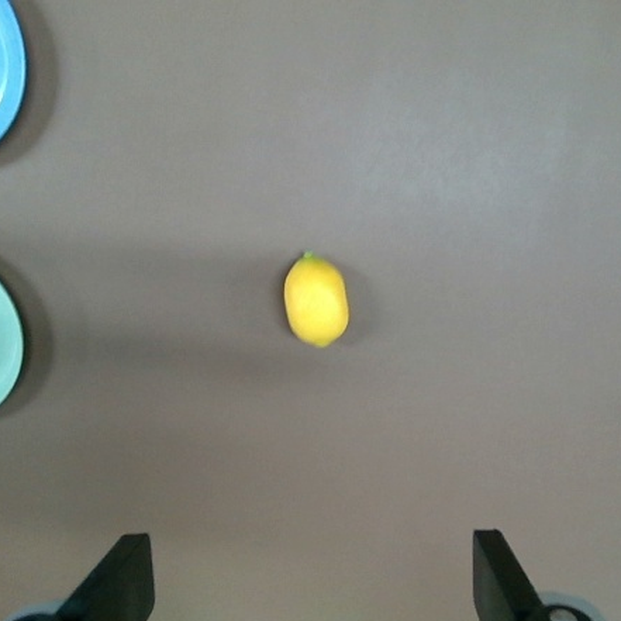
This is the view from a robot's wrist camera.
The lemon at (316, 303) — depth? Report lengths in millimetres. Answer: 510
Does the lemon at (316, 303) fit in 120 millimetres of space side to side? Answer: yep
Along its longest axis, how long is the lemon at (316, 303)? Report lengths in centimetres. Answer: 9
